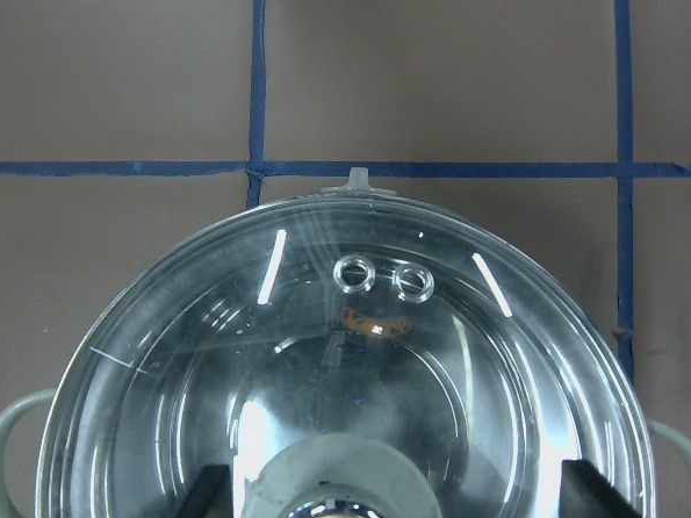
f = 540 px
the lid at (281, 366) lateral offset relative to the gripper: 2.0 in to the left
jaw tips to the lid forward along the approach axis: 5.6 in
